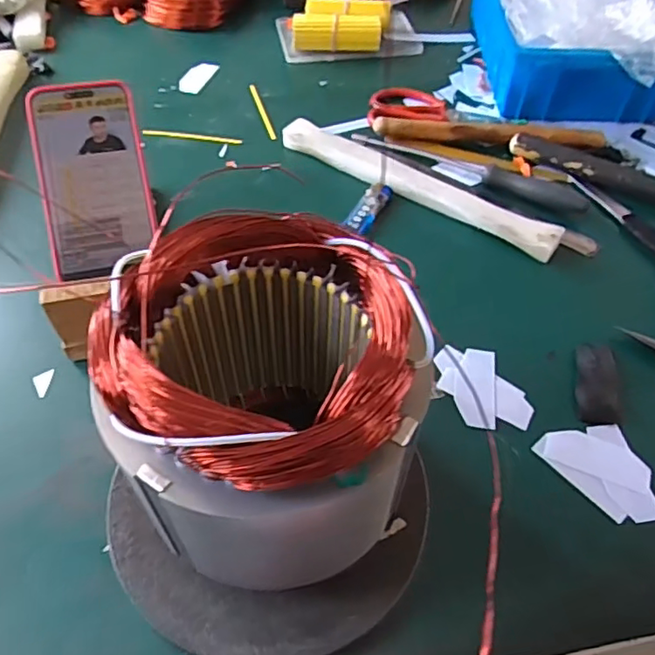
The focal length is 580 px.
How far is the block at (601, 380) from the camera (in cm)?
43.7
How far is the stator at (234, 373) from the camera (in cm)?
30.2
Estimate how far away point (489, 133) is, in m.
0.62
